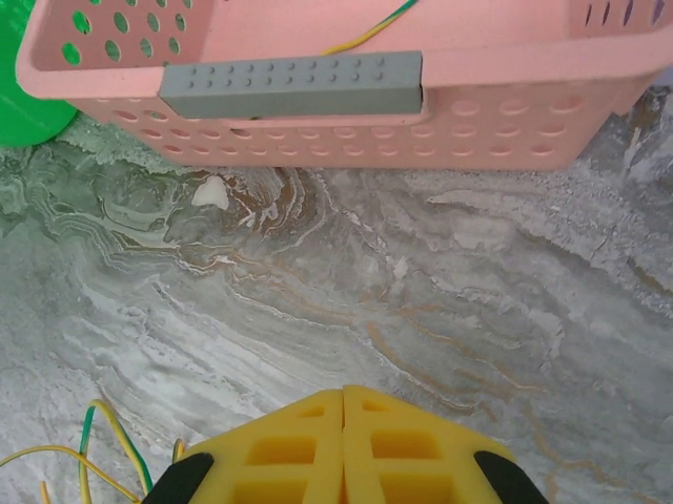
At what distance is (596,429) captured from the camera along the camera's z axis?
14.5 centimetres

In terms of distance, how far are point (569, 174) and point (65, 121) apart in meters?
0.270

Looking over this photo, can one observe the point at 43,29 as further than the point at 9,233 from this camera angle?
No

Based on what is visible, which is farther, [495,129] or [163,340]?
[163,340]

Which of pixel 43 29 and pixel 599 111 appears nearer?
pixel 599 111

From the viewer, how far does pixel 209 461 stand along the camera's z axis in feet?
0.203

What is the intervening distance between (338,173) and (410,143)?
0.153 feet

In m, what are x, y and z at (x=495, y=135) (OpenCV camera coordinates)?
(0.056, -0.042, 0.146)

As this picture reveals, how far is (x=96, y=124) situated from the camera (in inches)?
9.61

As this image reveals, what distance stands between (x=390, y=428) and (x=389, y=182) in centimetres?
13.4

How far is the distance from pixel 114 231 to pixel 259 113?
13.7 cm

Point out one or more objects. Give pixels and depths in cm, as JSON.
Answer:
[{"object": "pink basket", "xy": [505, 105], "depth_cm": 12.6}]

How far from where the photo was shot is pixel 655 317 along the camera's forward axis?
5.89 inches

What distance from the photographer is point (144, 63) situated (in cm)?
19.5

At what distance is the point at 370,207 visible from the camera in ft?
0.617

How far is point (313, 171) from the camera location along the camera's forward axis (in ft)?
0.656

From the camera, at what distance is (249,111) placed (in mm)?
126

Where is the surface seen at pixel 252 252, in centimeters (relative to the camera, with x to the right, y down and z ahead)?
(-4.1, 0.0, 19.6)
